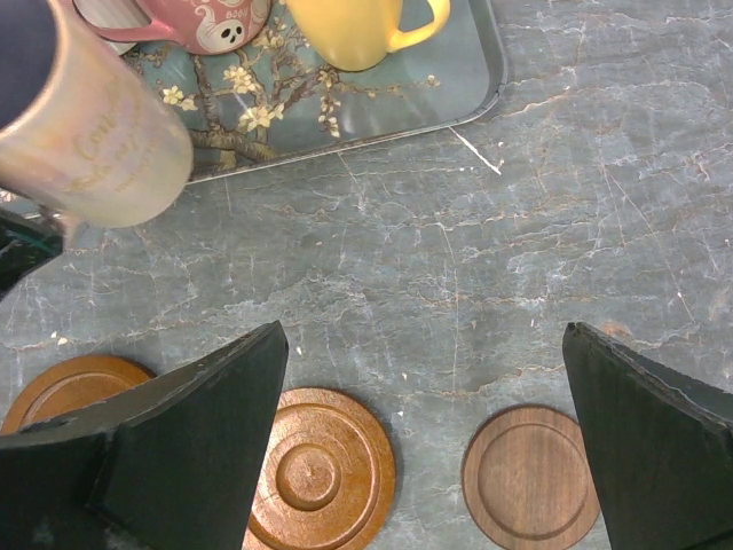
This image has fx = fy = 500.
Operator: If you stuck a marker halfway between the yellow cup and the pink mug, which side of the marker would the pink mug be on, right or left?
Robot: left
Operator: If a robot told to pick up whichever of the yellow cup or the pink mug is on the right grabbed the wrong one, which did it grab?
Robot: the pink mug
